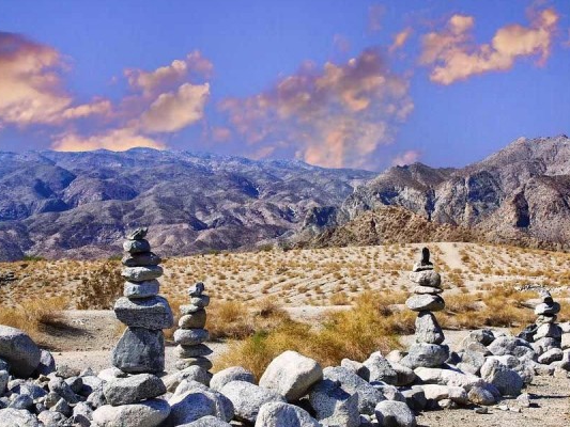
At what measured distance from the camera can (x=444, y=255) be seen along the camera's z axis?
174ft

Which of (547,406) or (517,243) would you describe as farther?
(517,243)

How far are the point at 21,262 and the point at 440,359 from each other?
144 feet

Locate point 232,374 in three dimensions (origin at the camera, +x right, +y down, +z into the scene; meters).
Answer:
(-0.93, 2.85, 10.81)

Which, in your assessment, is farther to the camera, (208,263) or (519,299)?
(208,263)

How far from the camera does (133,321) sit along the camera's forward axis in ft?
30.4

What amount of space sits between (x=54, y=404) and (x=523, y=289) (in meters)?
29.9

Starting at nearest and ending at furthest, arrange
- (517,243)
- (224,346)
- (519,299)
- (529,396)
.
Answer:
(529,396)
(224,346)
(519,299)
(517,243)

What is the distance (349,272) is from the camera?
43652 millimetres

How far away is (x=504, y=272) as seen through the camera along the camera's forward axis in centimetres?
4447

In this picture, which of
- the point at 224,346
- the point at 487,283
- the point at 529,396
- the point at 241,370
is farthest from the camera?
the point at 487,283

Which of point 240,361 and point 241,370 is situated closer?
point 241,370

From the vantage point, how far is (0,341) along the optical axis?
12625 mm

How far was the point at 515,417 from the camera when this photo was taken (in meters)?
11.7

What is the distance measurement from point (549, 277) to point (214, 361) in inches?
1266

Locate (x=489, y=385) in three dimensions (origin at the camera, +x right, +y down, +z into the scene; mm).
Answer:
(4453, 3766, 13254)

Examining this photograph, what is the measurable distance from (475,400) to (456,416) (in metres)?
1.22

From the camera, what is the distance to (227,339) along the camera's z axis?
22.0m

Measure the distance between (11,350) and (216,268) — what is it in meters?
35.8

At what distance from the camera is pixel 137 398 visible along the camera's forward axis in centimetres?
863

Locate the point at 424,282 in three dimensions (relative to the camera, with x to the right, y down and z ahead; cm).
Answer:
(323, 160, 1412)

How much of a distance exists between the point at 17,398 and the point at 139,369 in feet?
9.07

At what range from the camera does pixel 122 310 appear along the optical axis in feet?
30.5
